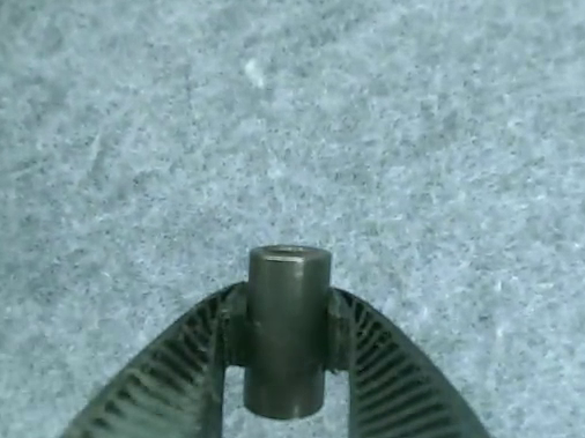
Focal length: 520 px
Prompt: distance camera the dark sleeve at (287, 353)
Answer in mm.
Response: 114 millimeters

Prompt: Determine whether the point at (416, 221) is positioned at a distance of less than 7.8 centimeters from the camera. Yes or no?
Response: no

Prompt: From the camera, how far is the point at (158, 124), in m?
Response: 0.165 meters

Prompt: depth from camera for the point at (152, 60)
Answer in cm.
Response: 16.5 centimeters

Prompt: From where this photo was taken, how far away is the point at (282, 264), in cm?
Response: 11.2 centimeters

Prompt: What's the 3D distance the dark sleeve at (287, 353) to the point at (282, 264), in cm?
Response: 2.0 centimeters

